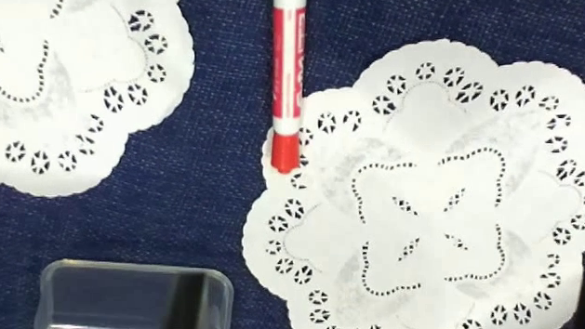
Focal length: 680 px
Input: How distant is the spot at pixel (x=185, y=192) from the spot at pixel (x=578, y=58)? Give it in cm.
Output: 25.1 cm.
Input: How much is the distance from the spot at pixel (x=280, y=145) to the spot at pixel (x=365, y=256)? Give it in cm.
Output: 10.8 cm.
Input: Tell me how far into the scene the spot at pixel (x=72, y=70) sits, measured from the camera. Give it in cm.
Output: 39.2 cm.
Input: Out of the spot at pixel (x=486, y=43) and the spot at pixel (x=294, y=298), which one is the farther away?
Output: The spot at pixel (x=294, y=298).
